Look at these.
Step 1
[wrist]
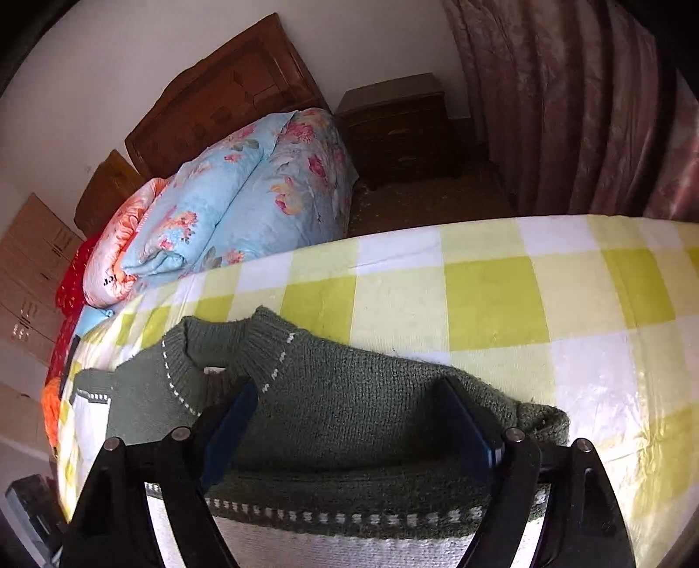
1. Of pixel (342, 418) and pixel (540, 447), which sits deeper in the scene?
pixel (342, 418)
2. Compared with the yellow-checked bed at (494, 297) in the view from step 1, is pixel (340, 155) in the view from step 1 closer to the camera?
no
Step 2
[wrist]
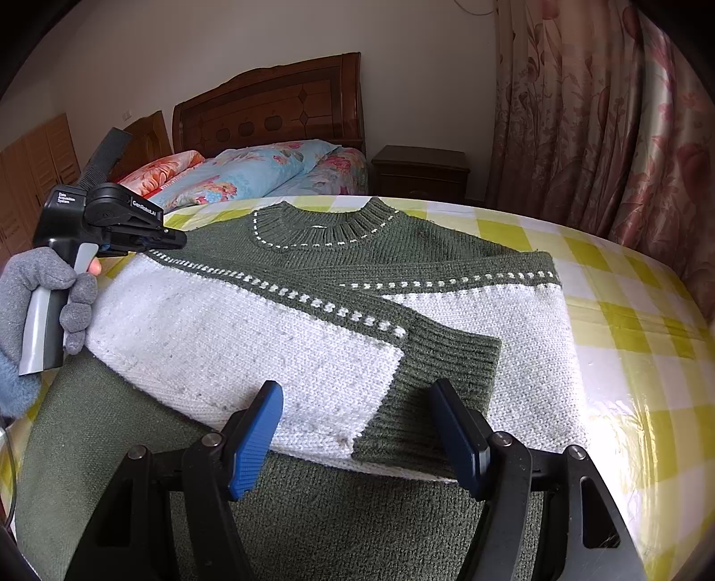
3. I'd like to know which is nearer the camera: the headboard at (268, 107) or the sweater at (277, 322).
the sweater
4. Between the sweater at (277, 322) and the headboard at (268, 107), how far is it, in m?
1.742 metres
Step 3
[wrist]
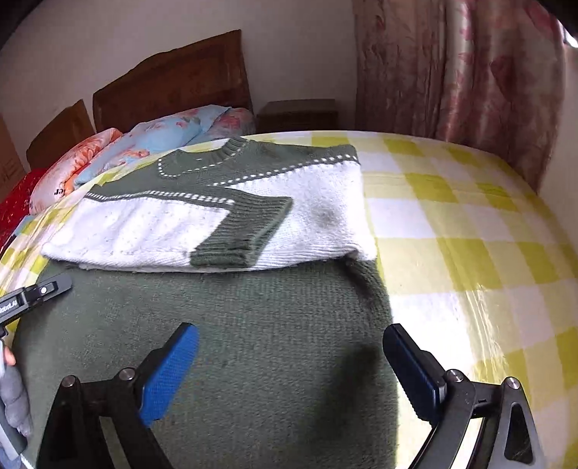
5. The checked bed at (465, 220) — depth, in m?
0.192 metres
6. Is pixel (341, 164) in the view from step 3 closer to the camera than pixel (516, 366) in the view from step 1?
no
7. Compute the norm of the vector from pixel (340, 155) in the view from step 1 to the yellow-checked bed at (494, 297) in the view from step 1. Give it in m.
1.194 metres
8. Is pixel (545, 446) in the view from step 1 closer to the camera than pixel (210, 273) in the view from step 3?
yes
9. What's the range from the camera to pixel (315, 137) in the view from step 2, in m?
1.350 metres
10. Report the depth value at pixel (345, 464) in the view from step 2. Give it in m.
0.106 metres
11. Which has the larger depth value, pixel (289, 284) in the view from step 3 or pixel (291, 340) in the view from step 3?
pixel (289, 284) in the view from step 3
